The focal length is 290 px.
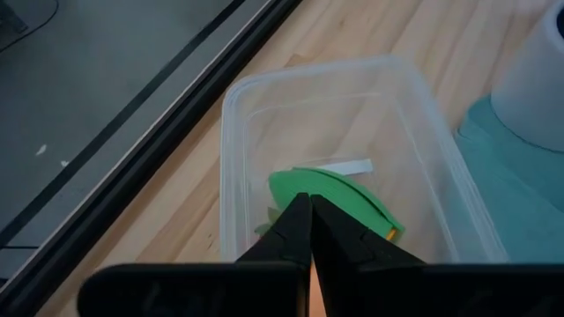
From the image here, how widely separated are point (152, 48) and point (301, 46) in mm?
1579

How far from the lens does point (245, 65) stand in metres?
0.304

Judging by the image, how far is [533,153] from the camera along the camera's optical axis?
0.225 meters

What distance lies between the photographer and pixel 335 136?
0.253 metres

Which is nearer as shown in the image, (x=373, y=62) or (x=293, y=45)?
(x=373, y=62)

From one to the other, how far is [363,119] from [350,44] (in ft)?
0.343

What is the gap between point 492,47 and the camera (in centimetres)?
28.8

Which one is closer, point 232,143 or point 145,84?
point 232,143

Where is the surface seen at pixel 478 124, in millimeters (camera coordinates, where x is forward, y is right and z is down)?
(240, 164, -31)

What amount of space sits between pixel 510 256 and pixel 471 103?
143 millimetres

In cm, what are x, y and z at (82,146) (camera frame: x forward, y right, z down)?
(133.2, -95.1, -7.1)

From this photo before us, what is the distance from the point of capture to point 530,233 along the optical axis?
172mm

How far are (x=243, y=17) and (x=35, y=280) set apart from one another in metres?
1.677

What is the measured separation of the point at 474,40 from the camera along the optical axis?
0.296 meters

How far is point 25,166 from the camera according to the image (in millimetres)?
1308

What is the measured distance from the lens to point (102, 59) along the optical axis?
63.00 inches
